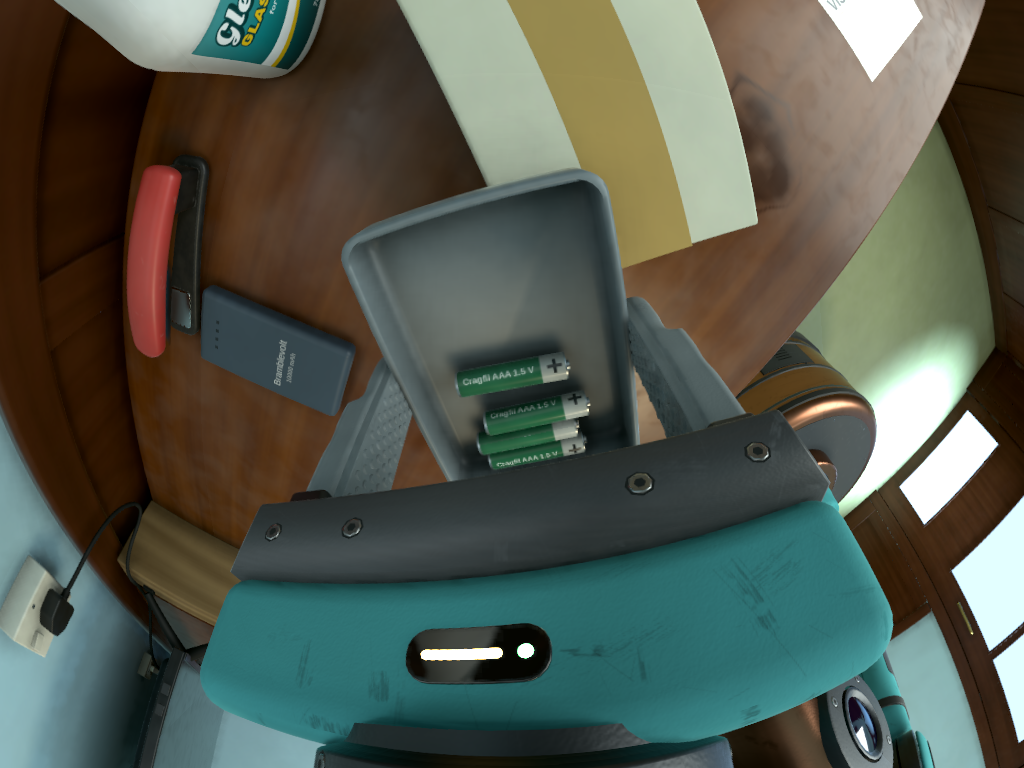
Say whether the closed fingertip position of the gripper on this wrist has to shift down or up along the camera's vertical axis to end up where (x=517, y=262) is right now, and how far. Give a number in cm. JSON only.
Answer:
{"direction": "up", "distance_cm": 2.8}

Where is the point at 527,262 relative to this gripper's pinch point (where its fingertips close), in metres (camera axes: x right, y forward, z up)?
(0.005, -0.017, 0.028)

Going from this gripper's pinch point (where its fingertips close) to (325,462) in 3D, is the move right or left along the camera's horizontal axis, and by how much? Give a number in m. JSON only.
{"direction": "left", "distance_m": 0.054}

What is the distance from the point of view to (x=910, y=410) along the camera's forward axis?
49.82 inches

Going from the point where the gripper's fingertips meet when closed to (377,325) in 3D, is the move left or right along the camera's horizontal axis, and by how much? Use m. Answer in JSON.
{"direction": "left", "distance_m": 0.045}

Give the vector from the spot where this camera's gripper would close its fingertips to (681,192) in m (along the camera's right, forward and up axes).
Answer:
(0.076, 0.000, 0.072)

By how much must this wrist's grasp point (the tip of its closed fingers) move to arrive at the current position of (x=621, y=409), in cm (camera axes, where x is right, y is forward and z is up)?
(4.8, 1.8, -2.5)

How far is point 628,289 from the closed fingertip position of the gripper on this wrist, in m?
0.14

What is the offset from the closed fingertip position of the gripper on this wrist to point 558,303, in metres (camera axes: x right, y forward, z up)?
(0.017, -0.008, 0.016)

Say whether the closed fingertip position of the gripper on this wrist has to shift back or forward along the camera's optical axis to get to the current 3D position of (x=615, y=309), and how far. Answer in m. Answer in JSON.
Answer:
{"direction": "back", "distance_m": 0.020}

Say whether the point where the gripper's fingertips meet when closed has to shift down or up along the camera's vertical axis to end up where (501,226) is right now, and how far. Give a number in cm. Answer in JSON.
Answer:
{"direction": "up", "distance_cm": 3.9}

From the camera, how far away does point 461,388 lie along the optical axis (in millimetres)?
151

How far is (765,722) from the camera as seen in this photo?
0.169 feet

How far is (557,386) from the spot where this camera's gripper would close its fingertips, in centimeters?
2.7

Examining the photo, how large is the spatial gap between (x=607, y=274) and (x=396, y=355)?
8.0 centimetres

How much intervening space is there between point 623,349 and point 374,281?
3.58 inches

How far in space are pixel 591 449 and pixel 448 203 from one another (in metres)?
0.12

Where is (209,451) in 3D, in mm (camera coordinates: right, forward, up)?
(-334, 345, -74)

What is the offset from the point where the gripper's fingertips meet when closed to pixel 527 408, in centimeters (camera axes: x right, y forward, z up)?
(0.6, 0.9, -2.4)

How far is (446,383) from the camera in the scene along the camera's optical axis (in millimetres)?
163
